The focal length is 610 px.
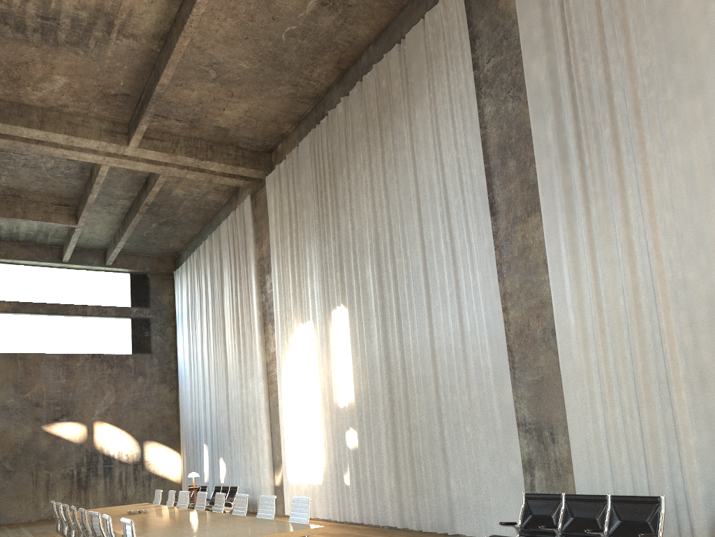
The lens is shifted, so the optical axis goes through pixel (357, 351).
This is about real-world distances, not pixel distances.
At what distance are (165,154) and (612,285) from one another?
1136 cm

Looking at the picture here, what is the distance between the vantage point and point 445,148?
32.6 ft

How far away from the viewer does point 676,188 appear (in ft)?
21.7

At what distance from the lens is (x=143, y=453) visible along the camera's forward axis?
22272 mm

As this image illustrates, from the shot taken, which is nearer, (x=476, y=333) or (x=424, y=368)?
(x=476, y=333)

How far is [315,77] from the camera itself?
13.1 meters

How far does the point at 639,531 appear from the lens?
6008mm

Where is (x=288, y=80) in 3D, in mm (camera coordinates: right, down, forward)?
(-1481, -5779, 13079)

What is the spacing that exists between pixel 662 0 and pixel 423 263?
15.8 ft

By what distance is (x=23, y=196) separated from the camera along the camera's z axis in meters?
17.5

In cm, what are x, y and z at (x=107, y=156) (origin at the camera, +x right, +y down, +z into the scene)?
(-594, -463, 1461)

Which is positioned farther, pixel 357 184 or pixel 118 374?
pixel 118 374

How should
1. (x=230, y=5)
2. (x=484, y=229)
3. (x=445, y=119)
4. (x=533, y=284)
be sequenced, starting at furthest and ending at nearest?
(x=230, y=5)
(x=445, y=119)
(x=484, y=229)
(x=533, y=284)

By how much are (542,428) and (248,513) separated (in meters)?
10.7

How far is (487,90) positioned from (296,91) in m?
5.63

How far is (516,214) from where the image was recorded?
8.80m

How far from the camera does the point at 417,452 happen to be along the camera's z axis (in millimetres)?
10375

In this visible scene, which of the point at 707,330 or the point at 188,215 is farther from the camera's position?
the point at 188,215

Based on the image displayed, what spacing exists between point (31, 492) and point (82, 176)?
1057 cm

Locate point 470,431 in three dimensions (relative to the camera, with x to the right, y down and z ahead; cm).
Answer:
(171, 120, 931)

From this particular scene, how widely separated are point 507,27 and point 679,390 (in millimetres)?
5853

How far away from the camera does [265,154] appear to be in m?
16.1

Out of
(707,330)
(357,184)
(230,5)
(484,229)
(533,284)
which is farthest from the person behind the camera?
(357,184)
